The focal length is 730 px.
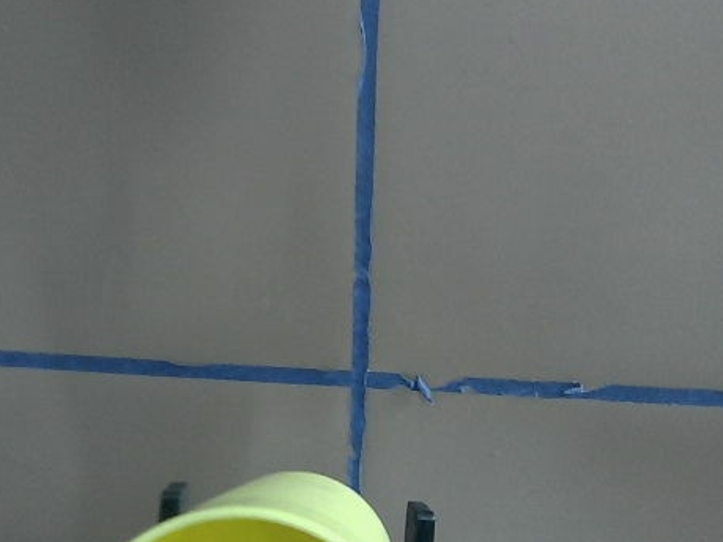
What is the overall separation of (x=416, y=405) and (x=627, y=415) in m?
0.119

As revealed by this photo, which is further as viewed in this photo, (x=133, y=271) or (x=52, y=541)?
(x=52, y=541)

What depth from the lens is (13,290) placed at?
41.5cm

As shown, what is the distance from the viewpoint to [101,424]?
1.401ft

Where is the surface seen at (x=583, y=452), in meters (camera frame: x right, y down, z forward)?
(0.127, 0.105, 0.420)

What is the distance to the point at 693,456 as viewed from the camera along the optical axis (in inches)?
16.46

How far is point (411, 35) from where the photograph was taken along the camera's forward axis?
38.5cm

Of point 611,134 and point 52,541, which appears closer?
point 611,134

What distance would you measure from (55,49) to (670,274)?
355mm

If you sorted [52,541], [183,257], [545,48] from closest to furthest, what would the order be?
[545,48] < [183,257] < [52,541]

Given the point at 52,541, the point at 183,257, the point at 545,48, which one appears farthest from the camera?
the point at 52,541

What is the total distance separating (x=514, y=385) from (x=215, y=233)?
18.9 centimetres

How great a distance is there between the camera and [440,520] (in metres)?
0.430

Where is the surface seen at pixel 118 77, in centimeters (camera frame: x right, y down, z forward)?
(-13.1, -10.5, 39.3)

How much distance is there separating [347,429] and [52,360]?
177 mm

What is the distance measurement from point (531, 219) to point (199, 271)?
0.612ft

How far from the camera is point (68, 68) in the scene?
39.3 centimetres

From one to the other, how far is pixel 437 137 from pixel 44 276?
23.5cm

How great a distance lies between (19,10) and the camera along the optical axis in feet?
1.273

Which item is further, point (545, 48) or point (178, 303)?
point (178, 303)

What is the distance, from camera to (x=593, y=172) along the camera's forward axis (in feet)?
1.291

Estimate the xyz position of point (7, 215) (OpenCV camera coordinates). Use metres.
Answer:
(-0.201, -0.032, 0.408)

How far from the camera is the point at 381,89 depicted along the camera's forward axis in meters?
0.390
